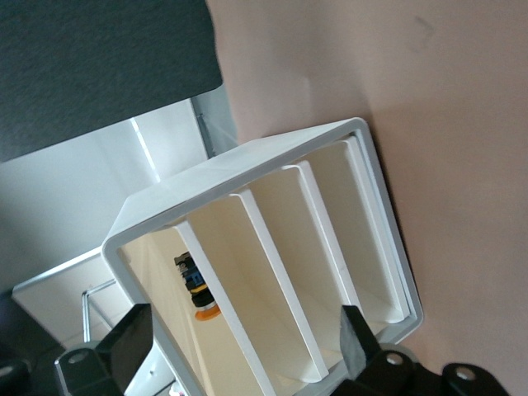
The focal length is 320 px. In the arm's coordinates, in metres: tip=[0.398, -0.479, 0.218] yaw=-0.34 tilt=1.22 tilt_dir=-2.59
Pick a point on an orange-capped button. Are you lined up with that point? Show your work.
Orange-capped button: at (198, 289)
Where the gripper would land if lowered straight down: (511, 158)
Error right in the image ≈ -0.108 m
Error up in the image ≈ -0.165 m
Image right, in the arm's axes = (cos(yaw), sin(yaw)) = (cos(-0.34), sin(-0.34)) = (0.943, -0.333)
Image up, in the arm's axes = (-sin(yaw), cos(yaw)) = (0.333, 0.943)
Move = error right * image right + error up * image up = -0.108 * (0.943, -0.333) + (-0.165) * (0.333, 0.943) = (-0.157, -0.120) m
New position = tip + move = (0.398, -0.479) + (-0.157, -0.120) = (0.241, -0.599) m
Length of the move = sqrt((-0.157)^2 + (-0.120)^2) = 0.198 m
Lined up (within 0.02 m)? 0.198 >= 0.02, so no
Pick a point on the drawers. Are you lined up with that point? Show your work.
Drawers: at (280, 272)
Where the gripper would land if lowered straight down: (511, 158)
Error right in the image ≈ -0.069 m
Error up in the image ≈ -0.142 m
Image right, in the arm's axes = (cos(yaw), sin(yaw)) = (cos(-0.34), sin(-0.34)) = (0.943, -0.333)
Image up, in the arm's axes = (-sin(yaw), cos(yaw)) = (0.333, 0.943)
Move = error right * image right + error up * image up = -0.069 * (0.943, -0.333) + (-0.142) * (0.333, 0.943) = (-0.112, -0.111) m
New position = tip + move = (0.398, -0.479) + (-0.112, -0.111) = (0.286, -0.590) m
Length of the move = sqrt((-0.112)^2 + (-0.111)^2) = 0.158 m
Lined up (within 0.02 m)? 0.158 >= 0.02, so no
